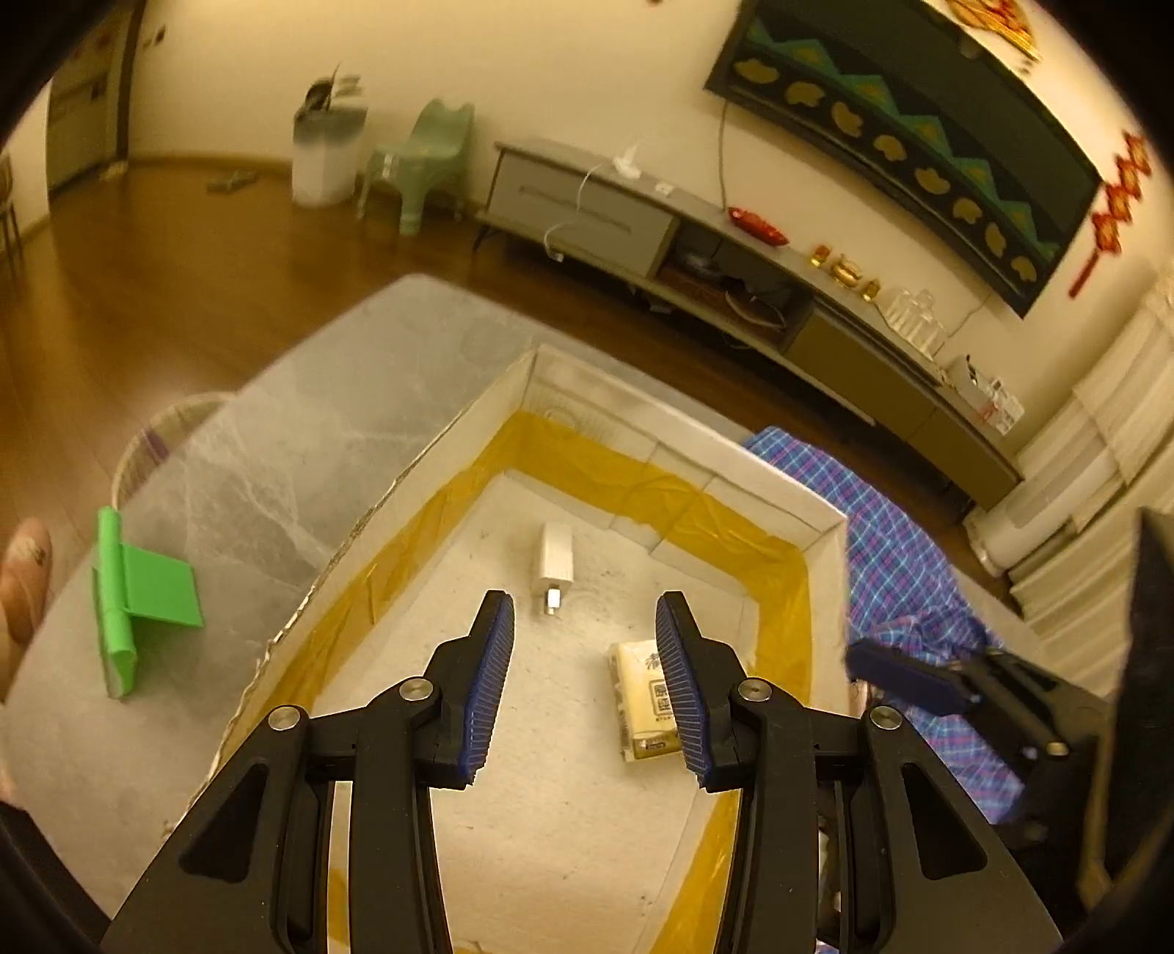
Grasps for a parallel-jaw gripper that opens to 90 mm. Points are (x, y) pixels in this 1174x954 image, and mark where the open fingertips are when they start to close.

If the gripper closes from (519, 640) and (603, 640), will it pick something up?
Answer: No

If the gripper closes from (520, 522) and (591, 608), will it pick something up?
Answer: No

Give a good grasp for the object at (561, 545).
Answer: [[514, 572], [577, 578]]

